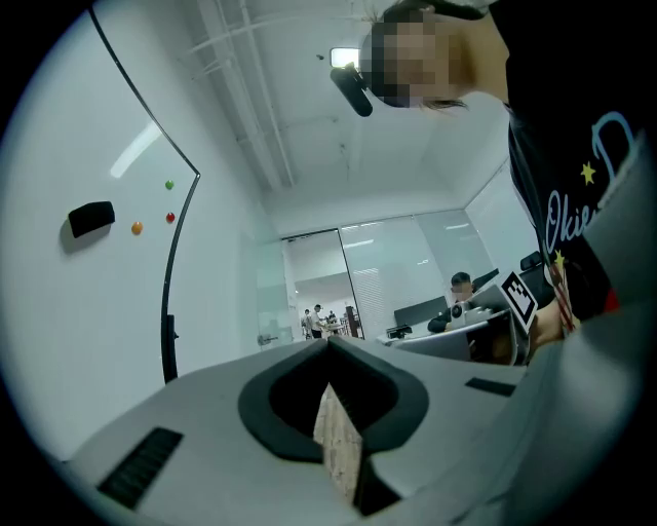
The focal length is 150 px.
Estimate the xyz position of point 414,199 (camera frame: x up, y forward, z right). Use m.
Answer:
(0.996, 2.209, 1.411)

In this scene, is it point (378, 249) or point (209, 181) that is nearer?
point (209, 181)

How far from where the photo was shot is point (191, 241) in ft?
2.608

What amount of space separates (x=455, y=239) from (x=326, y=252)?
2432 millimetres

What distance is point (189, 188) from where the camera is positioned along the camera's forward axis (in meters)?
0.783

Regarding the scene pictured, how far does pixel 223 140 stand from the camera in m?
1.191

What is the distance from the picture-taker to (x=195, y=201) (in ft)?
2.790

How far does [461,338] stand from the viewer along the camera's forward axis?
0.099 metres

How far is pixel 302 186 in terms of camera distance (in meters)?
2.353

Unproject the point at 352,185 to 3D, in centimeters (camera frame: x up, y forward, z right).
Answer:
(122.5, 232.5, 41.5)

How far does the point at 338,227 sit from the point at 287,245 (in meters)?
1.733

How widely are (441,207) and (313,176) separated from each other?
2.236m

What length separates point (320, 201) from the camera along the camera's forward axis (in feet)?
7.325

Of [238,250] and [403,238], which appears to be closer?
[238,250]

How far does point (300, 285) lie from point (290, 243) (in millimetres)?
999

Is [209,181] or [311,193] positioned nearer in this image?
[209,181]

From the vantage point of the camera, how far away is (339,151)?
207.6cm

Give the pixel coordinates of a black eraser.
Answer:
(90,217)
